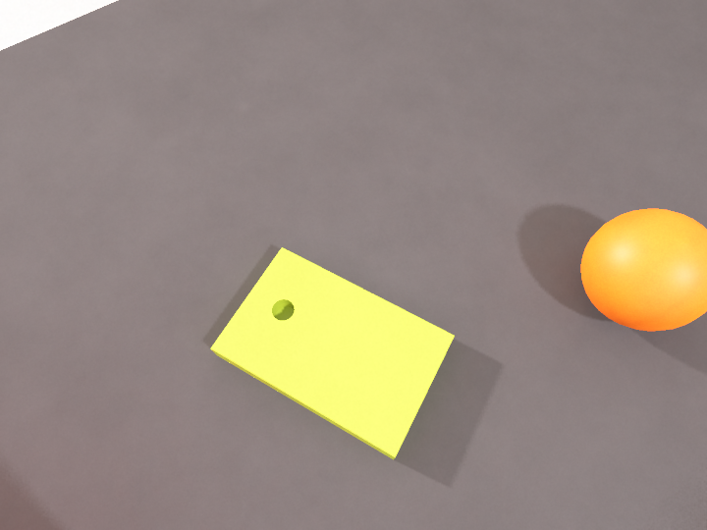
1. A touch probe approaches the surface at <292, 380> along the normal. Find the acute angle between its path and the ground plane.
roughly 90°
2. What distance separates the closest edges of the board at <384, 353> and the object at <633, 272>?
roughly 7.8cm
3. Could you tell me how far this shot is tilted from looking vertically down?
roughly 26°
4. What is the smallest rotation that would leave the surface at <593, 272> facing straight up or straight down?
roughly 83°
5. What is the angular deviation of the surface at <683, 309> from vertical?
roughly 28°
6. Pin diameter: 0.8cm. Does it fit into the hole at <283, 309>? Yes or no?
yes
